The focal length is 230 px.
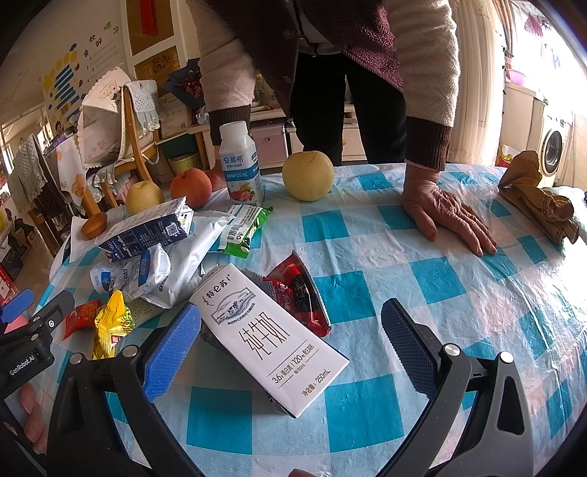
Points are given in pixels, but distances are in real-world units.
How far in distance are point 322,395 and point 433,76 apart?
1.213 ft

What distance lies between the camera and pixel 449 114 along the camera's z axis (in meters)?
0.210

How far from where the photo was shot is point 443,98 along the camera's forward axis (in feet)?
0.653

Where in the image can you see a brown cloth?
[536,195]

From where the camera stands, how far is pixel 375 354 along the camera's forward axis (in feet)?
0.513

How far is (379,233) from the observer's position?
266mm

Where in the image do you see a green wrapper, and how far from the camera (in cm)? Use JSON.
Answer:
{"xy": [244, 229], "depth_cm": 26.9}

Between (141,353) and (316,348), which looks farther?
(316,348)

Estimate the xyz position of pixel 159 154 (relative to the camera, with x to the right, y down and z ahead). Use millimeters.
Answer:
(-935, -624, 1369)

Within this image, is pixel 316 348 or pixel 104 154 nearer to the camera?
pixel 316 348

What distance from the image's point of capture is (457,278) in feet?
0.631

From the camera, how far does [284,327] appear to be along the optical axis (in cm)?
15.2

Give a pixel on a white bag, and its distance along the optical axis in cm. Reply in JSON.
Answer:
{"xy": [198, 253], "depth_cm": 22.9}

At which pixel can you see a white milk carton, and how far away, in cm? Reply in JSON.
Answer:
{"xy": [268, 338], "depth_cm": 14.6}

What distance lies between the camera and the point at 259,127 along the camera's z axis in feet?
3.959

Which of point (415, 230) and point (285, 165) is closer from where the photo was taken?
point (415, 230)

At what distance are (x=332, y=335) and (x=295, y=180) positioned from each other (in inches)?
8.78

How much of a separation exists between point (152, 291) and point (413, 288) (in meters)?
0.270

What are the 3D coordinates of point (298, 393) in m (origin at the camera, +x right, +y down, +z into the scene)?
(0.007, 0.096, 0.118)

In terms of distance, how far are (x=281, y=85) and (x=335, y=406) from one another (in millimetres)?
505

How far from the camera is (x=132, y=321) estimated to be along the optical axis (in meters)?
0.189

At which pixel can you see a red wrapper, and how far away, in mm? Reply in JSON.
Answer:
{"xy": [297, 294], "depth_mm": 188}

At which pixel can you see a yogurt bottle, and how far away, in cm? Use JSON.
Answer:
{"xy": [240, 169], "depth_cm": 30.9}
